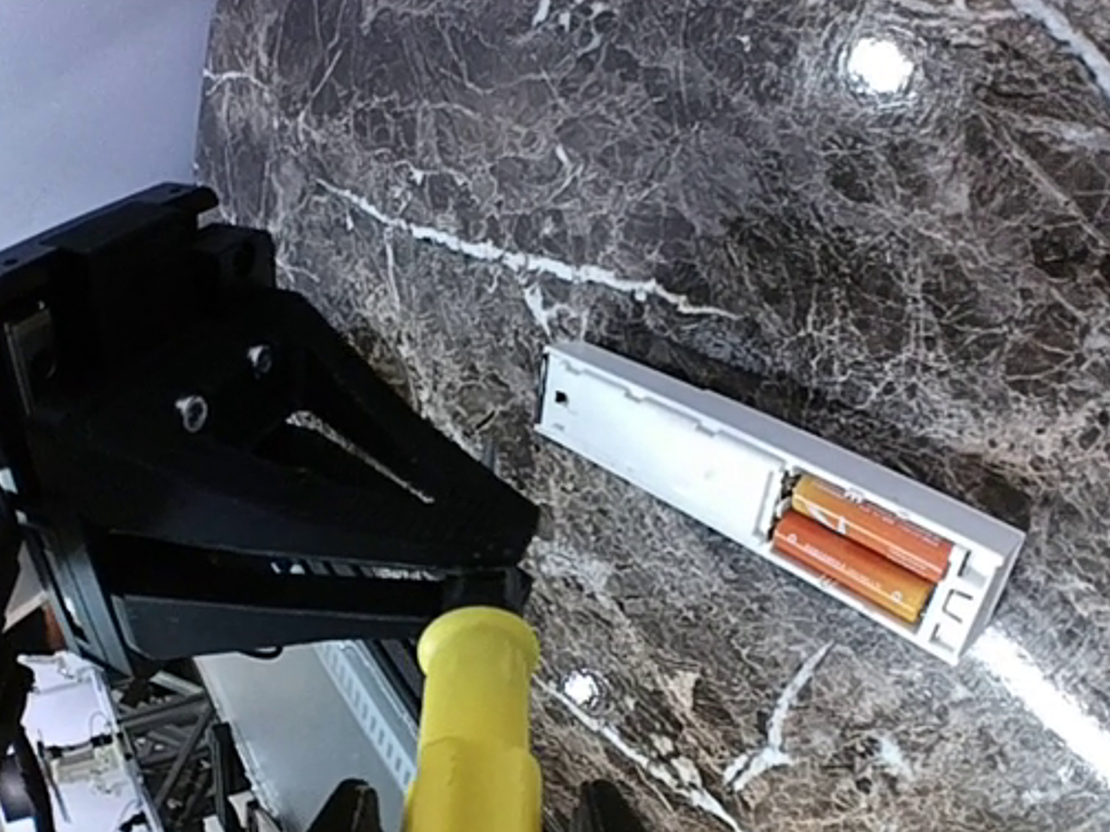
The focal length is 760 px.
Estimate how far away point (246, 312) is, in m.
0.152
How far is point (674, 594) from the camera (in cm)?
24.0
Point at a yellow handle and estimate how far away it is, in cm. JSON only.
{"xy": [471, 760], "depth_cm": 9.1}
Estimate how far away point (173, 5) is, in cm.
52.1
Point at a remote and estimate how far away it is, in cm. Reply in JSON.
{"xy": [663, 440], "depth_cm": 20.4}
